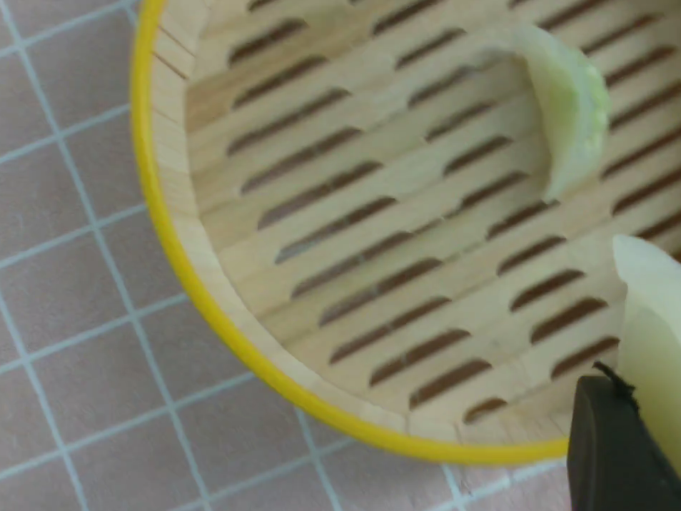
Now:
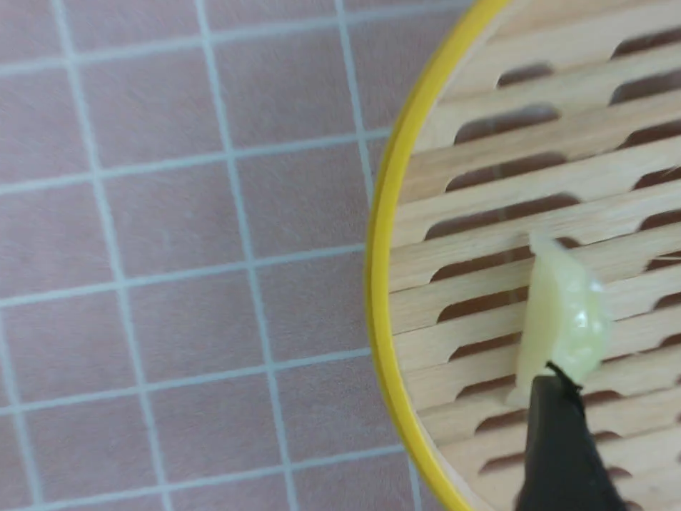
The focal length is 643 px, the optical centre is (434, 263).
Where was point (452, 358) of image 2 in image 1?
[278, 261]
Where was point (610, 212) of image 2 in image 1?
[382, 97]
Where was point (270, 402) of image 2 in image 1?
[142, 351]
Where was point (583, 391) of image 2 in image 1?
[405, 265]
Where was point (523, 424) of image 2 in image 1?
[360, 309]
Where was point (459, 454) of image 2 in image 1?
[307, 348]
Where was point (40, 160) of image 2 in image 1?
out of view
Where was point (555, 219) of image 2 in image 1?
[331, 113]
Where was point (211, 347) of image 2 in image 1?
[76, 312]
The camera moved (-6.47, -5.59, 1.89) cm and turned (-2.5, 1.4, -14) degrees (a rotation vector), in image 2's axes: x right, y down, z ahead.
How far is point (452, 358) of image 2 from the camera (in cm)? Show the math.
In image 1: (278, 261)
Lens distortion: small
Corrected for the turn = (278, 261) rotated by (2.5, -1.4, 14) degrees = (270, 193)
Disparity in x = 270 - 452 = -182 px
Pixels from centre = 270 - 434 = -164 px
Depth = (focal length * move right - pixels from centre * move ahead) / disparity = (643 * (-6.47) - (-164) * 1.89) / (-182) = (-4160.21 - (-309.96)) / (-182) = -3850.25 / (-182) = 21.2 cm
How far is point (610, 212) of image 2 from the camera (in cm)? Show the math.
In image 1: (382, 97)
Lens distortion: small
Corrected for the turn = (382, 97) rotated by (2.5, -1.4, 14) degrees = (411, 57)
Disparity in x = 411 - 610 = -199 px
Pixels from centre = 411 - 434 = -23 px
Depth = (focal length * move right - pixels from centre * move ahead) / disparity = (643 * (-6.47) - (-23) * 1.89) / (-199) = (-4160.21 - (-43.47)) / (-199) = -4116.74 / (-199) = 20.7 cm
